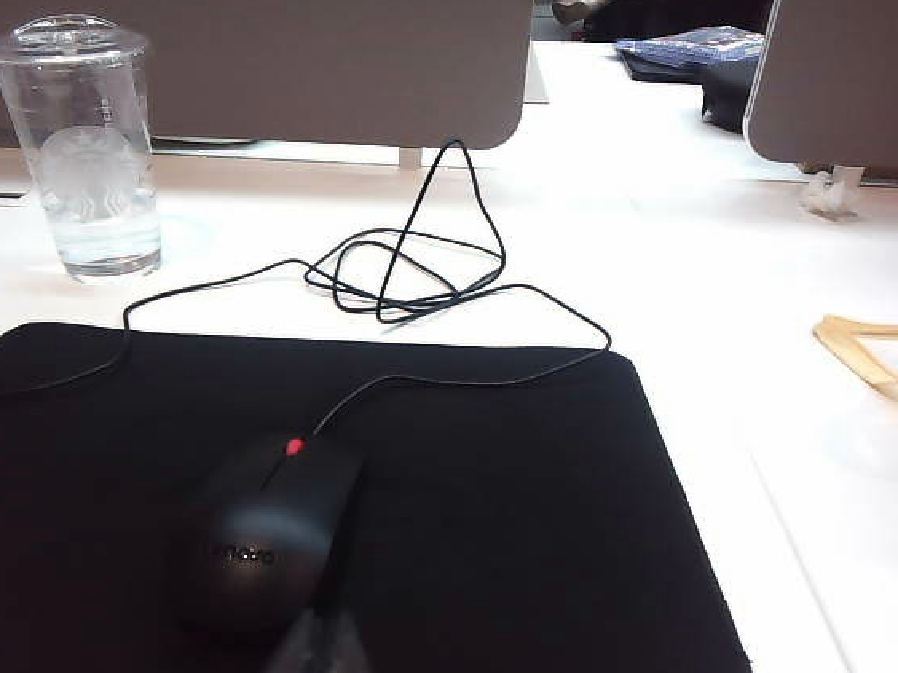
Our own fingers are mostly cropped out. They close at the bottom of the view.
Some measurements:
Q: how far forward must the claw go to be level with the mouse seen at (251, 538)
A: about 0.122 meters
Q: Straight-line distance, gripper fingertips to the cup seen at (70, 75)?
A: about 0.407 meters
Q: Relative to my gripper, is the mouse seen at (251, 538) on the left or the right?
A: left
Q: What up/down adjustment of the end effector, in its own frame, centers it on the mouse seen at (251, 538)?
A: down 0.105 meters
